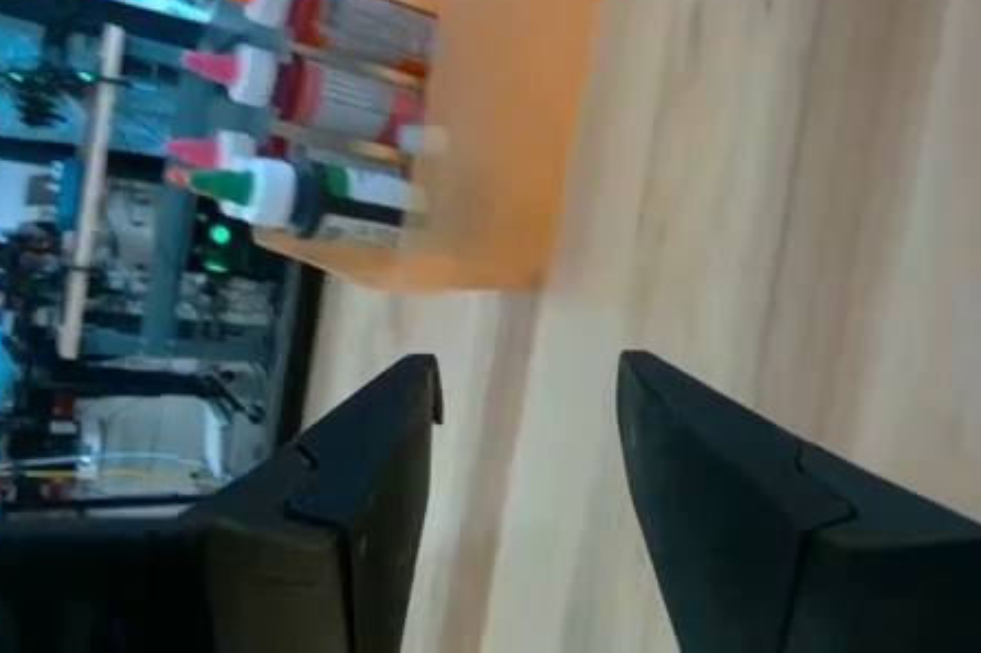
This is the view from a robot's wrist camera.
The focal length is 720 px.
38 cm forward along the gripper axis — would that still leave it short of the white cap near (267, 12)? no
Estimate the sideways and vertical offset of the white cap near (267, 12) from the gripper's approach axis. 0.103 m left, then 0.053 m up
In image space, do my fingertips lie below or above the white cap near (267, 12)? below
